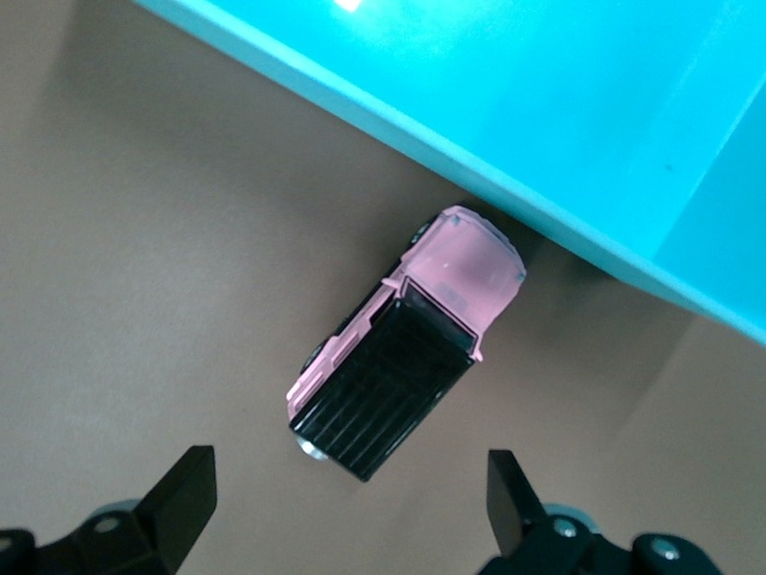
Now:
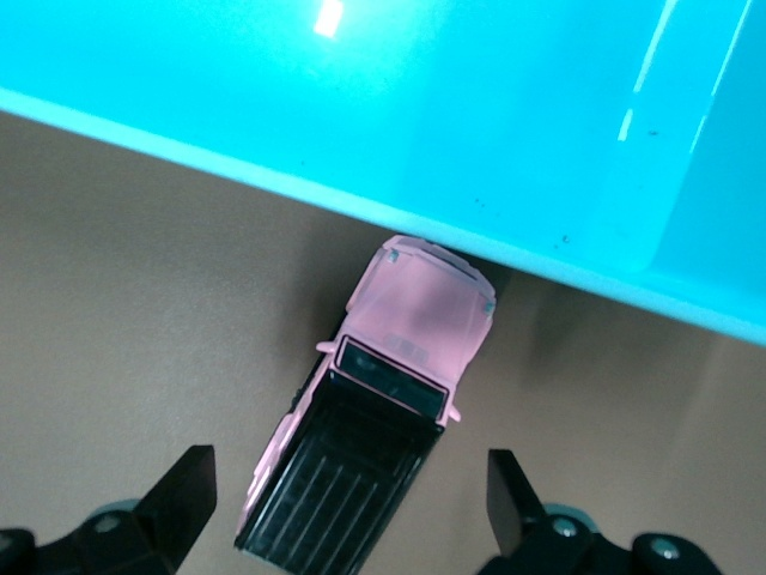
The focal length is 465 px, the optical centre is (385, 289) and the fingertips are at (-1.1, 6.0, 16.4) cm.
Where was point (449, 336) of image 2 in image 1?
[486, 293]
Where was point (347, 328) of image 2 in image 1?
[408, 272]
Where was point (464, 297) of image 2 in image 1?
[503, 265]
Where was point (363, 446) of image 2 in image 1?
[410, 363]
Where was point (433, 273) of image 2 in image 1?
[484, 241]
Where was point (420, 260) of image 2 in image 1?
[475, 228]
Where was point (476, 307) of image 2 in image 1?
[511, 275]
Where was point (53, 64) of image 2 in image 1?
out of view
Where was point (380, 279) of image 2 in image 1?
[441, 237]
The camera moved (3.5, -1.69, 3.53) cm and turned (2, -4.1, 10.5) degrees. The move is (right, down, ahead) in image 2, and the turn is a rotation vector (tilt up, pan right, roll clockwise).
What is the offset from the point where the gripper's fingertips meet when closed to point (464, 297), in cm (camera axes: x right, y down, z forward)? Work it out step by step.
Match in image 1: (503, 265)
Lens distortion: small
With the camera's turn undone = (503, 265) rotated by (-2, 4.1, -10.5) degrees = (534, 256)
Shift in x = 534 - 464 = 70 px
Pixels from centre = 534 - 385 = 149 px
Depth = (focal length * move right - pixels from centre * move ahead) / shift = (465 * 3.5 - 149 * 3.53) / 70 = (1627.5 - 525.97) / 70 = 1101.53 / 70 = 15.7 cm
Right of the camera = (x - centre x) * depth / focal length = (464 - 385) * 15.7 / 465 = 2.7 cm
Down from the camera = (y - centre y) * depth / focal length = (297 - 289) * 15.7 / 465 = 0.3 cm
Offset = (right, down, depth) - fingertips = (2.7, 0.3, 15.7) - (-1.1, 6.0, 16.4) = (3.8, -5.7, -0.7) cm
Between the fingers? no
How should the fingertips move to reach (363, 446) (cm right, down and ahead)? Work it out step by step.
Match in image 1: (410, 363)
Lens distortion: small
With the camera's turn undone = (410, 363) rotated by (-2, 4.1, -10.5) degrees = (458, 371)
Shift in x = 458 - 363 = 95 px
Pixels from centre = 458 - 385 = 73 px
Depth = (focal length * move right - pixels from centre * move ahead) / shift = (465 * 3.5 - 73 * 3.53) / 95 = (1627.5 - 257.69) / 95 = 1369.81 / 95 = 14.4 cm
Right of the camera = (x - centre x) * depth / focal length = (363 - 385) * 14.4 / 465 = -0.7 cm
Down from the camera = (y - centre y) * depth / focal length = (446 - 289) * 14.4 / 465 = 4.9 cm
Offset = (right, down, depth) - fingertips = (-0.7, 4.9, 14.4) - (-1.1, 6.0, 16.4) = (0.4, -1.1, -2.0) cm
Between the fingers? maybe
